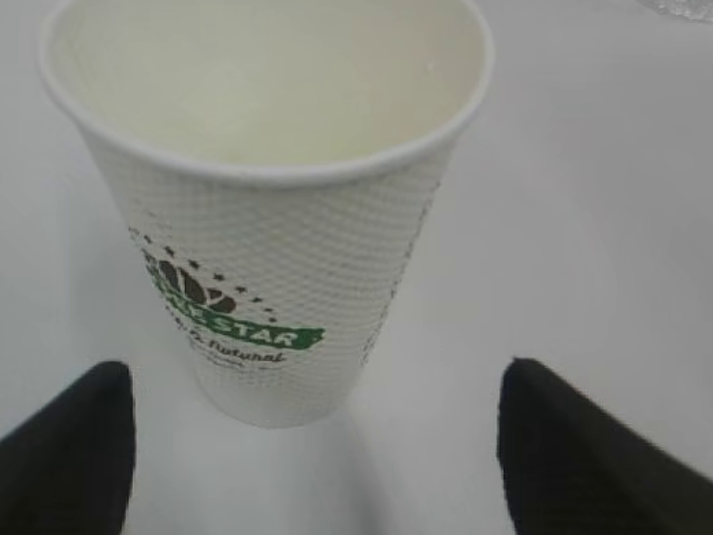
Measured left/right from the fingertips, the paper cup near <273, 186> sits 0.7 centimetres to the left.
